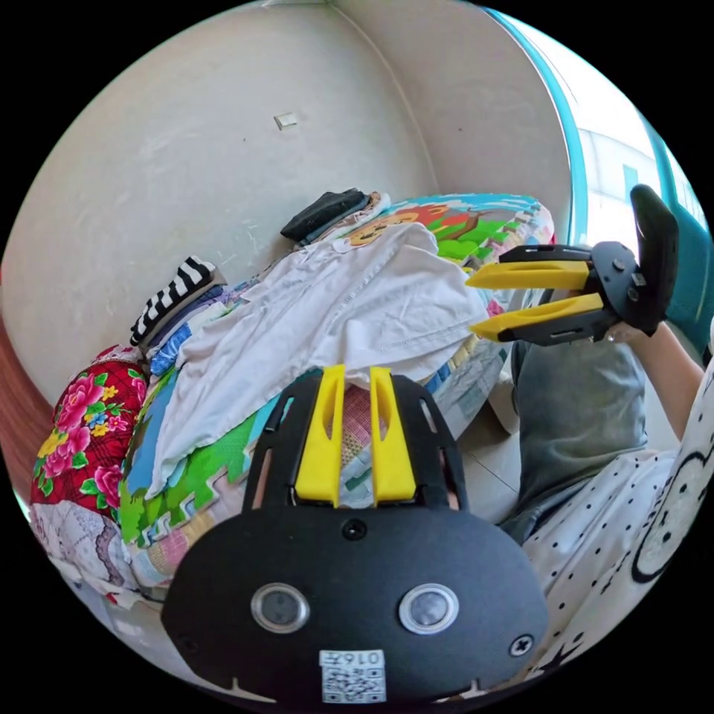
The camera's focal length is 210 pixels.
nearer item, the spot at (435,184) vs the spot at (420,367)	The spot at (420,367)
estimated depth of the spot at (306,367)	10.3 in
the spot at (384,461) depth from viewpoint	2.7 in
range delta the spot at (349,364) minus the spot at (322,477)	7.4 in
